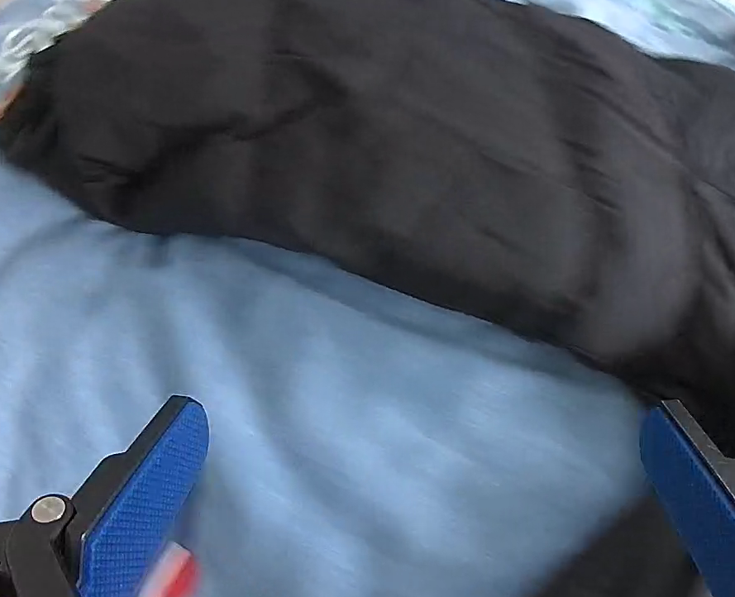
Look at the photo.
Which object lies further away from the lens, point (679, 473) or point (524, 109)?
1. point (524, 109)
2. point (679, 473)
1.

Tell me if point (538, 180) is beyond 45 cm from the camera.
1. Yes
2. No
2.

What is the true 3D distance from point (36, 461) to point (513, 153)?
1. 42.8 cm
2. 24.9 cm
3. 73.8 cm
2.

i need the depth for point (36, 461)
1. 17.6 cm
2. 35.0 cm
1.

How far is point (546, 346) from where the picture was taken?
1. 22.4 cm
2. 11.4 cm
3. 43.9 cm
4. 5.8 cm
1.

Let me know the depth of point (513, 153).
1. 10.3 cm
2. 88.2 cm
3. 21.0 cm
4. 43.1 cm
3.

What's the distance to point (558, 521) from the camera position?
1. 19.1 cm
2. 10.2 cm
1.

